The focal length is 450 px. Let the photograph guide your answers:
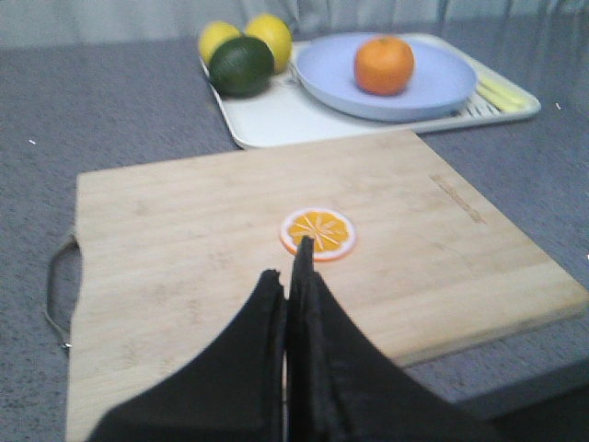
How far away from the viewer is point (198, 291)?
29.8 cm

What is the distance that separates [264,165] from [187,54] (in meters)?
0.338

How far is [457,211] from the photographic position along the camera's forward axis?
0.376 metres

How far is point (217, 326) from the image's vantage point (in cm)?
27.6

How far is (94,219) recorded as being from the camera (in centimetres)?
34.7

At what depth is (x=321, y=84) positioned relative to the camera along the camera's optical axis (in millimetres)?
598

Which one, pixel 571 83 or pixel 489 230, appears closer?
pixel 489 230

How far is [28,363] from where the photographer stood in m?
0.266

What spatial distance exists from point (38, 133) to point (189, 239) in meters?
0.257

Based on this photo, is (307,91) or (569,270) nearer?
(569,270)

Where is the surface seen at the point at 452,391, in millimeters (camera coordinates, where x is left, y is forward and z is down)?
(-92, 267, 112)

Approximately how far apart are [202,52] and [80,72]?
0.165 metres

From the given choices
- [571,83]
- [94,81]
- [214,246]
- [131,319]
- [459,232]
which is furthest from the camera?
[571,83]

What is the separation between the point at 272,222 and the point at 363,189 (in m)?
0.093

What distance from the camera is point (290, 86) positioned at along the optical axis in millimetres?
602

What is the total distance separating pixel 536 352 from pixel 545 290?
45 millimetres

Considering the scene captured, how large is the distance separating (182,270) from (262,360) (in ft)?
0.816

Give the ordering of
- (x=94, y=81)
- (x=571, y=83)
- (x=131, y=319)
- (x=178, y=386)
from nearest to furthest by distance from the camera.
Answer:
1. (x=178, y=386)
2. (x=131, y=319)
3. (x=94, y=81)
4. (x=571, y=83)

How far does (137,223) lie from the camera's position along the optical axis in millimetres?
348

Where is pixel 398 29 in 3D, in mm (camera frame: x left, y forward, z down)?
(-186, 815, -308)

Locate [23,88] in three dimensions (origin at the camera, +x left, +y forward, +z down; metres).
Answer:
(0.335, 0.561, -0.138)

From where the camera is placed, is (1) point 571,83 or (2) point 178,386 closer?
(2) point 178,386

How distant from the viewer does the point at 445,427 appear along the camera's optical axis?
0.058m
